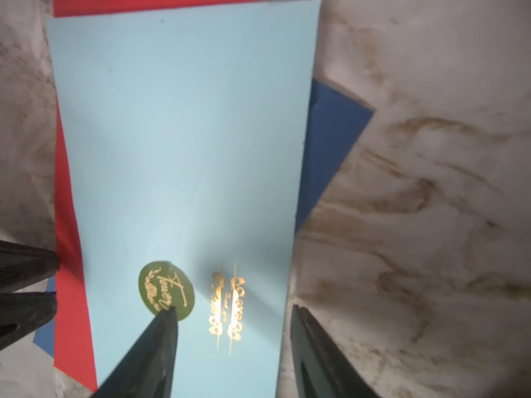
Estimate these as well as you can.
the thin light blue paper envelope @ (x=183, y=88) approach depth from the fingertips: 3.3 centimeters
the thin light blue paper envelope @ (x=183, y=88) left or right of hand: Left
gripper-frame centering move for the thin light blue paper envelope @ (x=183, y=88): 2.0 centimeters left, then 7.8 centimeters up
